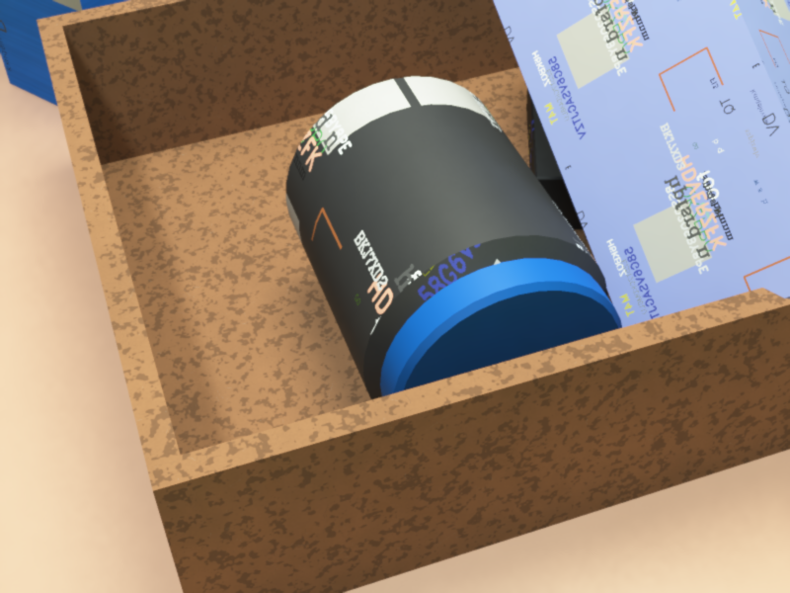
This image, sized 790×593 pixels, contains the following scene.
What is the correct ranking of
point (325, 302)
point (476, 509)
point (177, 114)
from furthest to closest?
point (177, 114)
point (325, 302)
point (476, 509)

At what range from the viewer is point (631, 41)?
38.9cm

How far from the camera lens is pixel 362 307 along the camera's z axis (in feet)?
1.254

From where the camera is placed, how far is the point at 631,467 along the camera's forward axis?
1.282ft

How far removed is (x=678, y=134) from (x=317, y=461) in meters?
0.154

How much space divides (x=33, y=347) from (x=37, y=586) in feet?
0.364

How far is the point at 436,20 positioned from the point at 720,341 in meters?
0.252

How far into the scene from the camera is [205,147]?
0.553m

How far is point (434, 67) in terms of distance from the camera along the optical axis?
1.879 feet

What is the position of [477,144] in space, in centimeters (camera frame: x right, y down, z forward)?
(2.8, -5.1, 40.7)

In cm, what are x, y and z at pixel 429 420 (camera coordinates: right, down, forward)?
(1.0, 3.5, 34.0)

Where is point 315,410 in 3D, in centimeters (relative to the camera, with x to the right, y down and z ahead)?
(-2.9, 4.1, 43.4)

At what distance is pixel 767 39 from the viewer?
1.243ft

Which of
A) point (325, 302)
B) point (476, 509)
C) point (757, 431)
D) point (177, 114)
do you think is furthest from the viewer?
point (177, 114)

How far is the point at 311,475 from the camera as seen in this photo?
339mm

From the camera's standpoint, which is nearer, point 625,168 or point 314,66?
point 625,168

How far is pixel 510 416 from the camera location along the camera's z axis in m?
0.352

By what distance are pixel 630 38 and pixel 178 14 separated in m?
0.211

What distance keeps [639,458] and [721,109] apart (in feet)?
0.371

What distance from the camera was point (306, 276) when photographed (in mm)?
487

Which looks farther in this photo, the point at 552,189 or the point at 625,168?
the point at 552,189

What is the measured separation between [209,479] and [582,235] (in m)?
0.226

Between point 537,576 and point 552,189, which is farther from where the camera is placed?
point 552,189
